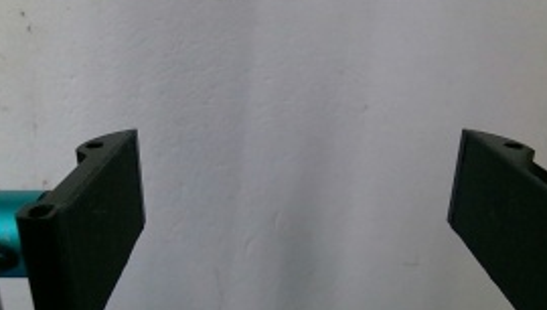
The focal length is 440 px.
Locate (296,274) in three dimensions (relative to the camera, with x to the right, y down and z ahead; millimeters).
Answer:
(12, 61, 227)

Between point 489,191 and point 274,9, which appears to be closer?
point 489,191

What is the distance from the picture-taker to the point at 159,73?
0.713 ft

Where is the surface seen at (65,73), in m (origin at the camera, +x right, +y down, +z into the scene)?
(-0.107, -0.042, 0.221)

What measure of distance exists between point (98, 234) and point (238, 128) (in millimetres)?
140

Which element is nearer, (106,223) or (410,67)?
(106,223)

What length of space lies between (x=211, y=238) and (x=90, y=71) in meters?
0.11

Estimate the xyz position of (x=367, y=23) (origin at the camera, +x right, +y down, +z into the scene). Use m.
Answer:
(0.044, -0.062, 0.207)

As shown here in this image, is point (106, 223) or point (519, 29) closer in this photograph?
point (106, 223)

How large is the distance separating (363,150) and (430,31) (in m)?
0.06

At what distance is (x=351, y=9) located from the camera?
20.7 centimetres

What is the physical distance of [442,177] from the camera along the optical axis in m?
0.21

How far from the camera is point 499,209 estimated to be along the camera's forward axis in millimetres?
92

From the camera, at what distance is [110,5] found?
0.704ft

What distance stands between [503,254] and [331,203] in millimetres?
131

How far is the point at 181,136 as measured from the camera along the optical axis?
0.22 metres

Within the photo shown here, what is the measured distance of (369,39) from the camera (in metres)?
0.21

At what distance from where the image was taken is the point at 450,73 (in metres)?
0.21

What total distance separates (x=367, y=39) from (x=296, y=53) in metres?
0.03

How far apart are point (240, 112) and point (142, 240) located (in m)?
0.09

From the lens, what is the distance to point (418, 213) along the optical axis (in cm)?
21.8
